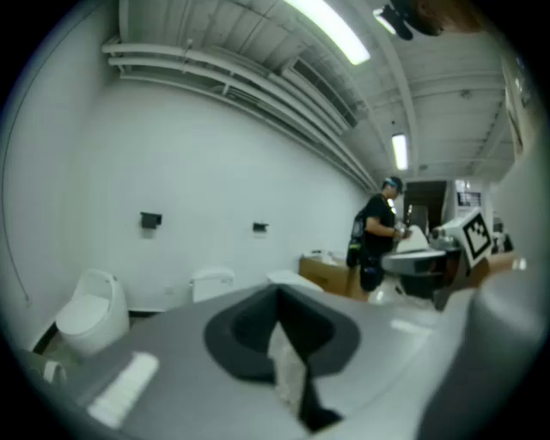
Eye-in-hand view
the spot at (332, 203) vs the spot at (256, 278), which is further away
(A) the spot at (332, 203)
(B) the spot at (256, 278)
A
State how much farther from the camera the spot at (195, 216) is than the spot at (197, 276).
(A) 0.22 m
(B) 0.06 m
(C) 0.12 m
A
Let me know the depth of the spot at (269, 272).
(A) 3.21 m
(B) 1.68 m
B
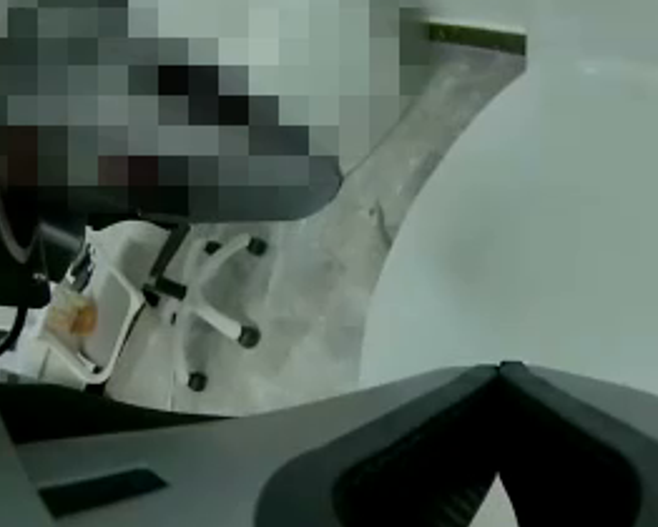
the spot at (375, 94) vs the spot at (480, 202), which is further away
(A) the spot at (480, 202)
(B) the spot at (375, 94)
B
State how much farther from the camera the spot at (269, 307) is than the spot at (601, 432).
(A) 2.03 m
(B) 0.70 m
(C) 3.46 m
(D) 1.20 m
D
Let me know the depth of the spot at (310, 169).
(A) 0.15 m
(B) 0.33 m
A
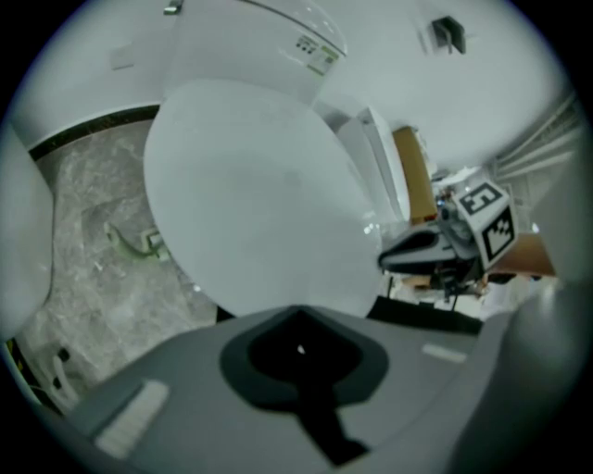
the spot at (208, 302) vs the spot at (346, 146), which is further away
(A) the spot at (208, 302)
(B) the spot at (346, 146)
B
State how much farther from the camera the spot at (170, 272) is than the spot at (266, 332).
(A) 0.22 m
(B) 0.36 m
B
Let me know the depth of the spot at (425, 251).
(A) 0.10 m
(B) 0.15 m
B
